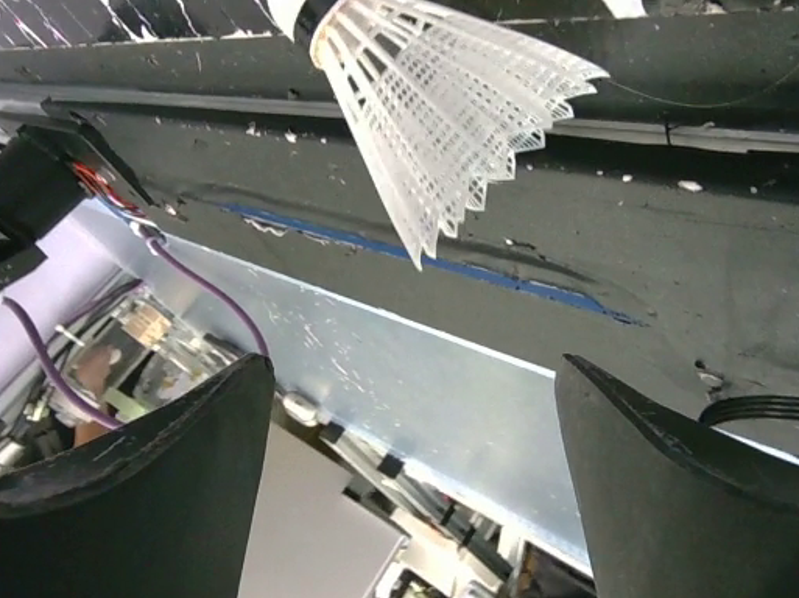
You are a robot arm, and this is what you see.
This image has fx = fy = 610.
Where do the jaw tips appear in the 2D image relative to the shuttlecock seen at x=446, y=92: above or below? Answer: below
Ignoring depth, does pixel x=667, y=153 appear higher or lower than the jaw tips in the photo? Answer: higher
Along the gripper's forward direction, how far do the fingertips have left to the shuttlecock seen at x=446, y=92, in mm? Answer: 36 mm
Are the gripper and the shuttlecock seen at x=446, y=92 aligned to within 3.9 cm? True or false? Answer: false
